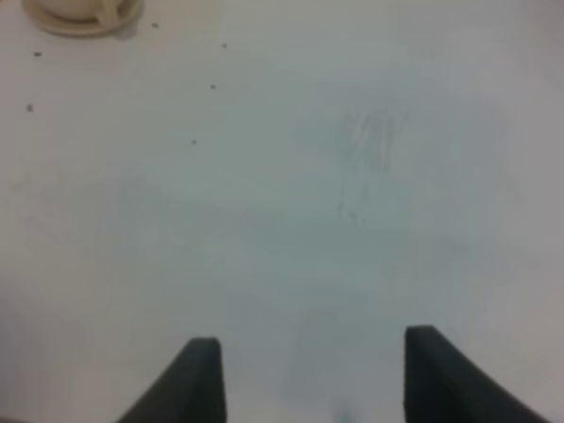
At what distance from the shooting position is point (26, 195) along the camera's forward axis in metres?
0.436

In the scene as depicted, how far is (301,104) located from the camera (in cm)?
52.4

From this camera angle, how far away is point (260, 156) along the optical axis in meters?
0.482

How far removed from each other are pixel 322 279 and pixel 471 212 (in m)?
0.142

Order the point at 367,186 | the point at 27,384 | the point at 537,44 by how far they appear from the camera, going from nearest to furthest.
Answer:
the point at 27,384, the point at 367,186, the point at 537,44

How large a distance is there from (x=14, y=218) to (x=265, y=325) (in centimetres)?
19.9

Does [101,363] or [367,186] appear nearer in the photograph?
[101,363]

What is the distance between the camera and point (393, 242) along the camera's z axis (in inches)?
17.33

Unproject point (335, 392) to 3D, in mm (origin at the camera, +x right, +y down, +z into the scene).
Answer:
(34, 115, 367)

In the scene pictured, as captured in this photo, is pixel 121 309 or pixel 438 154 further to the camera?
pixel 438 154

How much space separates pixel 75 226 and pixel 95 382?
34.7 cm

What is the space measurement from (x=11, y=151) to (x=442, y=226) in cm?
34.4

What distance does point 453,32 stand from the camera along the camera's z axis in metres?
0.612

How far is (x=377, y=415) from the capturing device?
361 mm

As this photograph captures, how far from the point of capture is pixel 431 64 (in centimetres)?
57.6

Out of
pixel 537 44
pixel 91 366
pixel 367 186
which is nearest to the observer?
pixel 91 366

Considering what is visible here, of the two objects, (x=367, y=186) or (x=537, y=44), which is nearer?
(x=367, y=186)

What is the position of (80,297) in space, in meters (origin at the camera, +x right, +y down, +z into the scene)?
(-0.135, 0.058, 0.392)

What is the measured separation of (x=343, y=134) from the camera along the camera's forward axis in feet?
1.659

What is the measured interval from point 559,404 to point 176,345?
31.4cm

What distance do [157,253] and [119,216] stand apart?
44 millimetres

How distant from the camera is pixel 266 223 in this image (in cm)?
44.1

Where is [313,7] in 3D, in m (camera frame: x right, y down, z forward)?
(0.033, -0.218, 0.616)
